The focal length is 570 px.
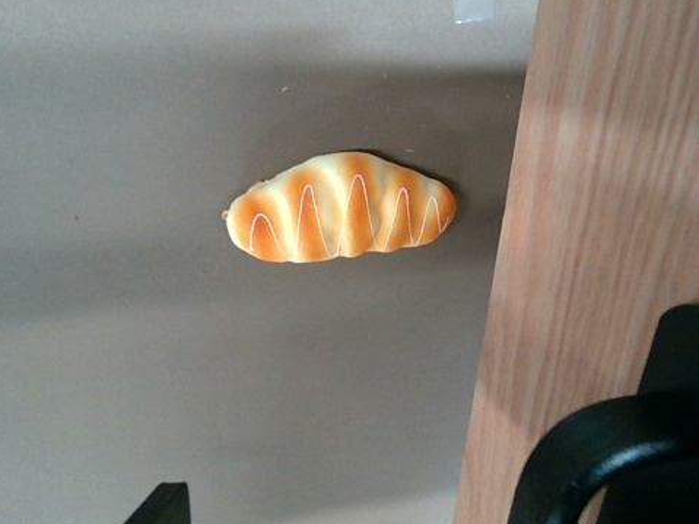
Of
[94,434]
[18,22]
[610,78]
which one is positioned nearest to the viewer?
[610,78]

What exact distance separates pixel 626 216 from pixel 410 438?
34.3 centimetres

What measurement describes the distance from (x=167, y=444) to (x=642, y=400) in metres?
0.360

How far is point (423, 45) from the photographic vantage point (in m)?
0.327

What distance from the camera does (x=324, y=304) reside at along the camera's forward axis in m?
0.382

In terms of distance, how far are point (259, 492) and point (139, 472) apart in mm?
89

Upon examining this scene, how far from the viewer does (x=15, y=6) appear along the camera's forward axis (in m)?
0.289

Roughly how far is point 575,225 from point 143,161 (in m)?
0.252

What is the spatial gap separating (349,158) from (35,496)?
1.044 feet

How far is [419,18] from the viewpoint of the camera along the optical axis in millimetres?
320

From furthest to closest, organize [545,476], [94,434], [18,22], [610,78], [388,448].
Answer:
1. [388,448]
2. [94,434]
3. [18,22]
4. [610,78]
5. [545,476]

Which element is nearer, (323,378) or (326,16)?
(326,16)

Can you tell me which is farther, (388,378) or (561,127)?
(388,378)

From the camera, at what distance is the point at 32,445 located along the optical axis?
385 millimetres

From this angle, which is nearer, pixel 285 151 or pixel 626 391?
pixel 626 391

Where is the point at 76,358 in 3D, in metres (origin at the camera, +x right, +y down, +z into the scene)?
(-0.170, 0.061, 0.366)

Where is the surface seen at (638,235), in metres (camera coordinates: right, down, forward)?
(0.070, -0.006, 0.131)

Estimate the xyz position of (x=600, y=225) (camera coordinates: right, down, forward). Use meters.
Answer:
(0.066, -0.010, 0.143)

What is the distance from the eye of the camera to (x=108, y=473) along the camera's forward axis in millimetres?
405

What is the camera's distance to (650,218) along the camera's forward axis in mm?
128

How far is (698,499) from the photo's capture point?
4.30 inches

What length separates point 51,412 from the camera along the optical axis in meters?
0.378

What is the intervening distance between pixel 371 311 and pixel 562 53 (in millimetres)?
255
